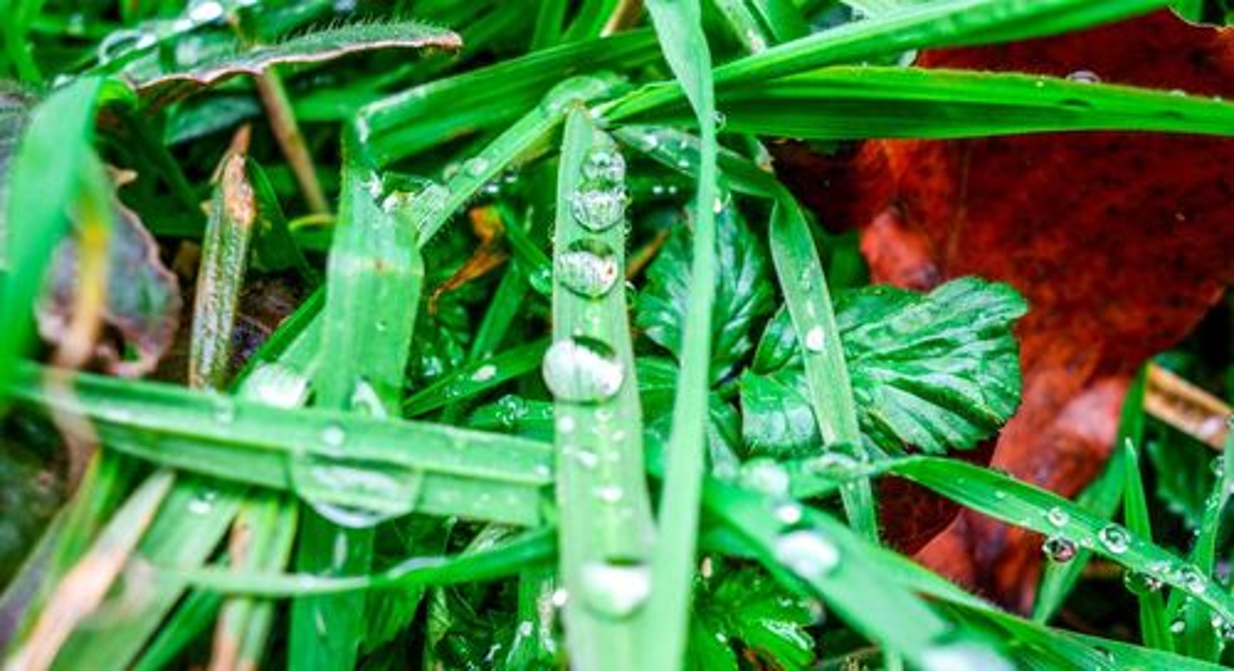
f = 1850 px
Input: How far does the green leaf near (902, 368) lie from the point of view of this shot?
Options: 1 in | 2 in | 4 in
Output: 4 in
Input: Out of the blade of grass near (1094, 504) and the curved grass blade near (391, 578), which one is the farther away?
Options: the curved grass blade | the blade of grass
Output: the blade of grass
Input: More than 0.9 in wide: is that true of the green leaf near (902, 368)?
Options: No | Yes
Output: No
